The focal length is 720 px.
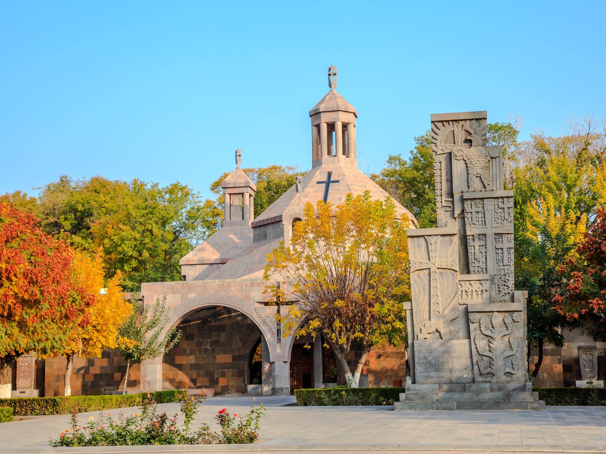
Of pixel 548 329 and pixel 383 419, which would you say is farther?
pixel 548 329

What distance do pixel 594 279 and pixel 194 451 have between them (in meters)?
12.0

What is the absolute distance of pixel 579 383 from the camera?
22.9m

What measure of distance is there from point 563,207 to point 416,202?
12.7 metres

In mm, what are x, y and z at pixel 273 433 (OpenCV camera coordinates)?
(-460, 3260, 11323)

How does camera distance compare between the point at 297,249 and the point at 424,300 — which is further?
the point at 297,249

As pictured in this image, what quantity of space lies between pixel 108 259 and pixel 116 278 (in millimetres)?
16531

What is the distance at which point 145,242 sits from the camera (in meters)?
40.6

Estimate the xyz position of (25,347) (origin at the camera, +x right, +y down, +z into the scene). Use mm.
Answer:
(-6475, 2810, 16675)

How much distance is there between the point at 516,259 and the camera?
2516 cm

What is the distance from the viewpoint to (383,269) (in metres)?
20.1

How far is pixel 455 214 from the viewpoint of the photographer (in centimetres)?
1581

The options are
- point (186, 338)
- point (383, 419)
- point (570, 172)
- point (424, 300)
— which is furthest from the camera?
point (570, 172)

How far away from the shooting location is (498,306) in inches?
587

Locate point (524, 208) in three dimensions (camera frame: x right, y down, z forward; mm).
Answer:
(10474, -862, 34185)

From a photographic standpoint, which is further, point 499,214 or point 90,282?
point 90,282

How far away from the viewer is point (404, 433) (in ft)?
35.3

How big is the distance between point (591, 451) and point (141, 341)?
756 inches

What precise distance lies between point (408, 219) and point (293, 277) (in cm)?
402

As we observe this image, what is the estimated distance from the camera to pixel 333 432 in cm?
1123

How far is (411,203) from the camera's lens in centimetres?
4426

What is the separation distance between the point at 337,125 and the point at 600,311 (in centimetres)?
2204

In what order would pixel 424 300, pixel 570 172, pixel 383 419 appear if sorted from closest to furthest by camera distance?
pixel 383 419 < pixel 424 300 < pixel 570 172
